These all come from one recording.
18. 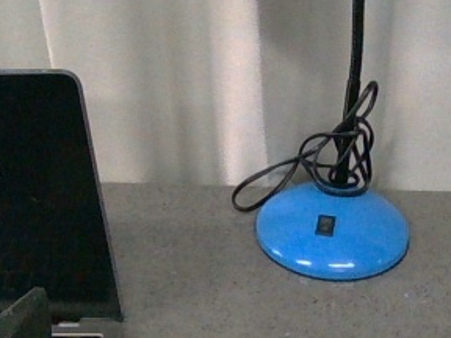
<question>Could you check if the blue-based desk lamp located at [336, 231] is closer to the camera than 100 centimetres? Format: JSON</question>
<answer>{"answer": true}</answer>
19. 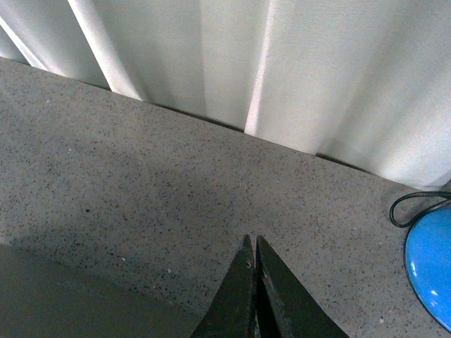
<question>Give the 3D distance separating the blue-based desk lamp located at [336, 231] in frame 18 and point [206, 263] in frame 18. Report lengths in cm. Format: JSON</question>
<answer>{"answer_cm": 12}</answer>
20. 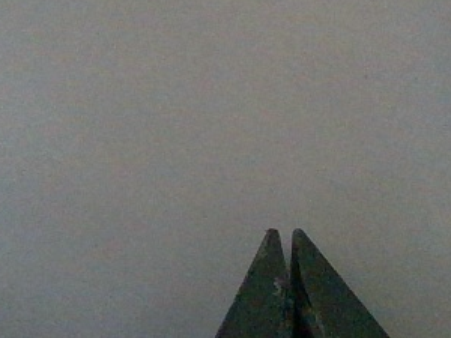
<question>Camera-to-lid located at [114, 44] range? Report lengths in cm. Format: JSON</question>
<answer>{"answer_cm": 13}</answer>
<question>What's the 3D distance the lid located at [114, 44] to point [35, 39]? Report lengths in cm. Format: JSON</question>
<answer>{"answer_cm": 2}</answer>
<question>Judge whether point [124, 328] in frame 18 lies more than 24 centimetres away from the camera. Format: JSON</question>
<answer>{"answer": true}</answer>
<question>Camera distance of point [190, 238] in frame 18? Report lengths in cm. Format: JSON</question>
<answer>{"answer_cm": 58}</answer>
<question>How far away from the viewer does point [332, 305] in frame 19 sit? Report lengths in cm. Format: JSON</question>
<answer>{"answer_cm": 29}</answer>
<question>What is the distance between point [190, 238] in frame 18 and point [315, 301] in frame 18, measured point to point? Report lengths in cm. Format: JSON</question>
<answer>{"answer_cm": 14}</answer>
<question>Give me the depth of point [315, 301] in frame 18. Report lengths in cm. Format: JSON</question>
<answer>{"answer_cm": 50}</answer>
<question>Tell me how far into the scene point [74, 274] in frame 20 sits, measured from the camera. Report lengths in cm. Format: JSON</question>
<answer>{"answer_cm": 12}</answer>
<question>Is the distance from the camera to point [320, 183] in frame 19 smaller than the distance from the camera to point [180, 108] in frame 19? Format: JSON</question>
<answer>{"answer": true}</answer>
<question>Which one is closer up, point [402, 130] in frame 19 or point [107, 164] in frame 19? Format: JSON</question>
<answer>{"answer": "point [402, 130] in frame 19"}</answer>
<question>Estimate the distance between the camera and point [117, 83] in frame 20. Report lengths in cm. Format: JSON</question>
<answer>{"answer_cm": 12}</answer>
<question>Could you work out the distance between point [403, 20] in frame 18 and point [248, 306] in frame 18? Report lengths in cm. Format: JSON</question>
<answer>{"answer_cm": 28}</answer>
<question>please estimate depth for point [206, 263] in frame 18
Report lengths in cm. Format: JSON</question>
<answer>{"answer_cm": 54}</answer>
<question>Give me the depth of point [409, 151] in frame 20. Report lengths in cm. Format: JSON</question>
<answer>{"answer_cm": 13}</answer>
